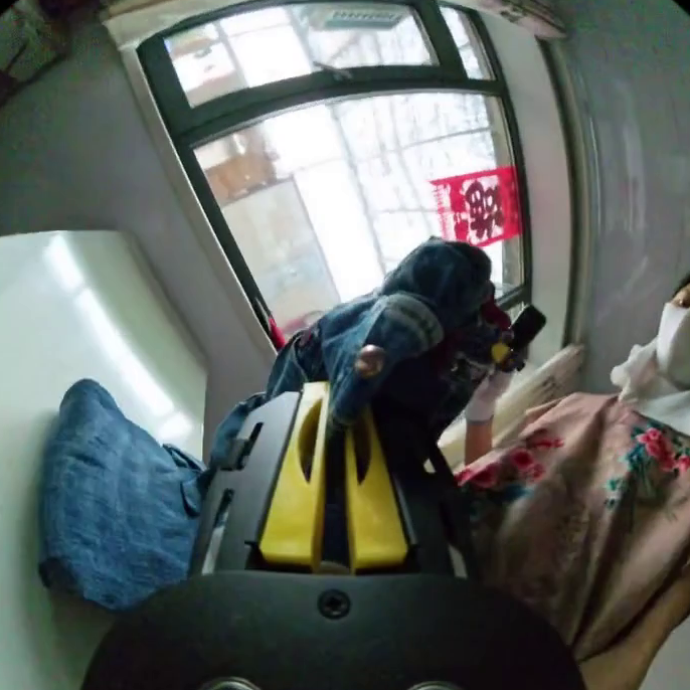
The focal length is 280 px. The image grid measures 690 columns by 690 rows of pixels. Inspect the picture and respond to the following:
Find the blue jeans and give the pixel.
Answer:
[405,325]

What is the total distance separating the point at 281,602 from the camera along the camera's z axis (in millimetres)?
38

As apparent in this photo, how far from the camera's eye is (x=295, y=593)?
0.040 metres

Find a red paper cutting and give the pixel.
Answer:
(477,206)

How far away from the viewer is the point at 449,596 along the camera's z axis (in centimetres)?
3.9

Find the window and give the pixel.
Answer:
[341,174]

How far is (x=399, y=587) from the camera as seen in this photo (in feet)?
0.136
